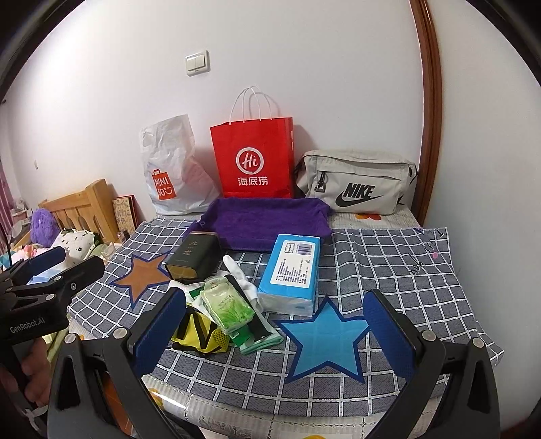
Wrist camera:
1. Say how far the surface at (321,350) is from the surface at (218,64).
about 82.7 centimeters
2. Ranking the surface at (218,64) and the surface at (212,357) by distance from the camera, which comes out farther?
the surface at (218,64)
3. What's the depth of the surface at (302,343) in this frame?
about 28.9 centimeters
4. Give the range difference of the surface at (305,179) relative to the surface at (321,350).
about 35.0 centimeters
